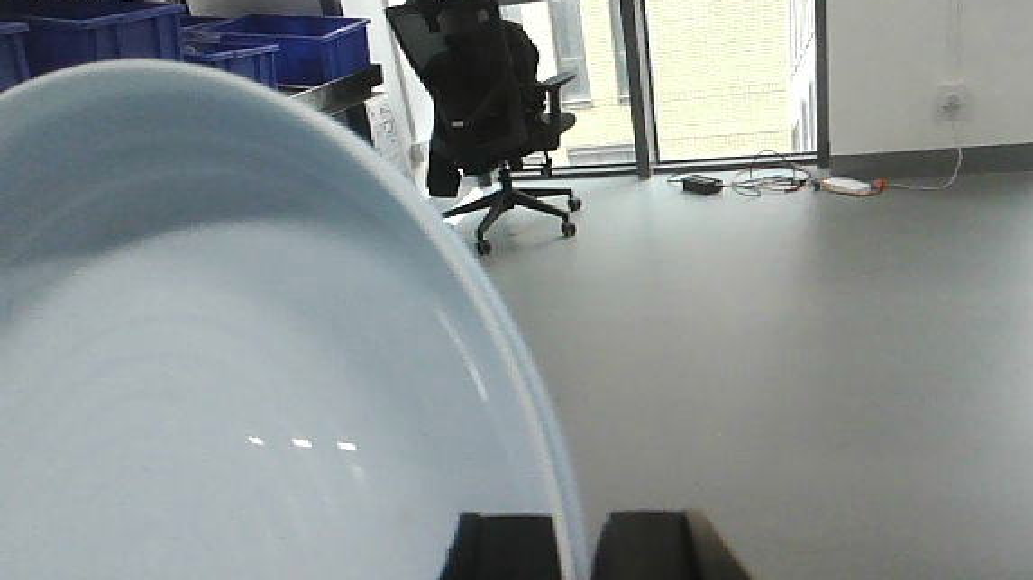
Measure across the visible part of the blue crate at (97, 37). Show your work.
Actual span ~ 33.0 cm
Opposite edges: (27, 33), (178, 42)
Span in the image = sqrt((178 - 27)**2 + (42 - 33)**2) = 151 px
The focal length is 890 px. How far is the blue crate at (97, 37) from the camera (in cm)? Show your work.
Distance from the camera = focal length * actual span / span in the image = 890 * 33.0 / 151 = 194.5 cm
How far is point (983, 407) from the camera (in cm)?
197.2
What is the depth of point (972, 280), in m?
2.594
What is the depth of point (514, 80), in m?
3.350
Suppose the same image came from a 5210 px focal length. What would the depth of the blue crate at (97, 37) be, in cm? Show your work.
Distance from the camera = focal length * actual span / span in the image = 5210 * 33.0 / 151 = 1138.6 cm
